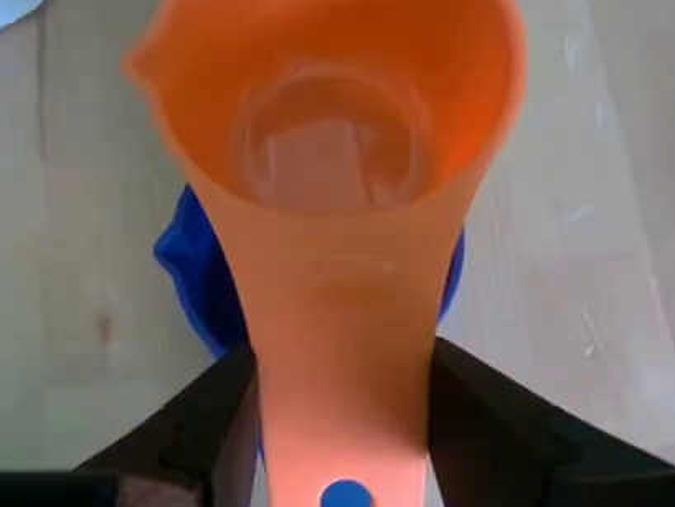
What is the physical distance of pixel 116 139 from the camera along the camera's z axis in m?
0.223

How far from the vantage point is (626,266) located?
206 millimetres

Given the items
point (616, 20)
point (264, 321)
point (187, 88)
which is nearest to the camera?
point (264, 321)

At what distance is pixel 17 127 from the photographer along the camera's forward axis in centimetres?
22.6

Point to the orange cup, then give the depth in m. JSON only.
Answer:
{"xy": [339, 144], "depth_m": 0.139}

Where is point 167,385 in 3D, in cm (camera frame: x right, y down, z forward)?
(-6.6, 5.1, 19.9)

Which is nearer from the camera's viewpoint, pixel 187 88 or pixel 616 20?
pixel 187 88

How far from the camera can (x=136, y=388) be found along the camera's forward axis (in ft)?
0.654

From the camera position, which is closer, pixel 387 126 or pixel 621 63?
pixel 387 126

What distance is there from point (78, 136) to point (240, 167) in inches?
5.08

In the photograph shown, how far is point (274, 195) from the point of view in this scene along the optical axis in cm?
13.5

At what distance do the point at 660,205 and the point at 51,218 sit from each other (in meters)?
0.240

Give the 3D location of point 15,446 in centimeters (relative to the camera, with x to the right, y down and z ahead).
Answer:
(-12.7, 7.6, 19.5)

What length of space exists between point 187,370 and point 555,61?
190 millimetres

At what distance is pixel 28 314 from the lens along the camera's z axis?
0.207 metres

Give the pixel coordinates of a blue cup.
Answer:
(190, 276)

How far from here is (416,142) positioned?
0.138m

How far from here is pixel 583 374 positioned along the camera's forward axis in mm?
198

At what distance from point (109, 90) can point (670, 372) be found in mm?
246
